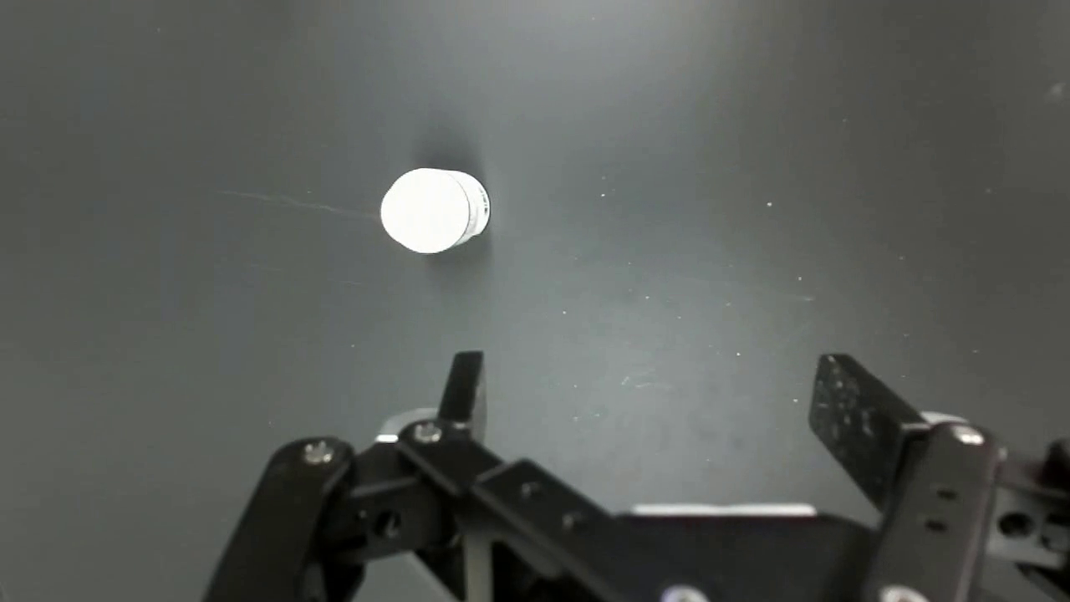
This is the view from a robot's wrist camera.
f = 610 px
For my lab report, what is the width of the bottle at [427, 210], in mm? 58 mm
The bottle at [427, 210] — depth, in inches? 16.1 in
